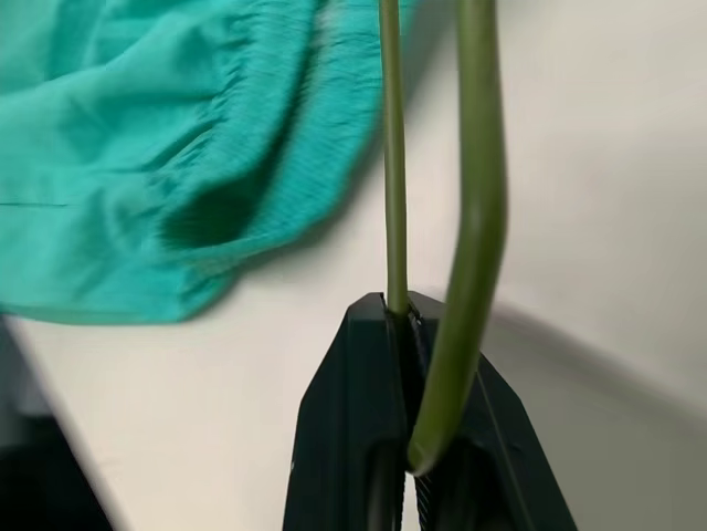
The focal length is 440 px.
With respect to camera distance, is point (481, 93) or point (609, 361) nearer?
point (481, 93)

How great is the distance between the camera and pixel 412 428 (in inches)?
2.65

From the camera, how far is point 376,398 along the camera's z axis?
6.3 cm

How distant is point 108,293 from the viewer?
0.169 m

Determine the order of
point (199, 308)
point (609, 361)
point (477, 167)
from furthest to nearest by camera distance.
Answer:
point (199, 308), point (609, 361), point (477, 167)

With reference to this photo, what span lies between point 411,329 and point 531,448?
0.026m

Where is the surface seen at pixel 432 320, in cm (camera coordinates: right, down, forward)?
(1.4, 0.9, 7.0)

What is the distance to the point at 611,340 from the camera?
0.294 feet

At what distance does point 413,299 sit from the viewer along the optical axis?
79mm

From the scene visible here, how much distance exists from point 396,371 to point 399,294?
17mm

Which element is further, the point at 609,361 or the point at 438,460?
the point at 609,361

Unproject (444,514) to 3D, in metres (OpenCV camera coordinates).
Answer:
(0.014, 0.036, 0.063)

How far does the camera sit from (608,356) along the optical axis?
8.9 centimetres

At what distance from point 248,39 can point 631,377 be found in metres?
0.127

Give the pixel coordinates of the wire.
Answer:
(392,167)

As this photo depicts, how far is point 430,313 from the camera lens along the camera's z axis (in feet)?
0.244

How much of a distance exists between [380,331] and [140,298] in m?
0.120

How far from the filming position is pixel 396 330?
74mm
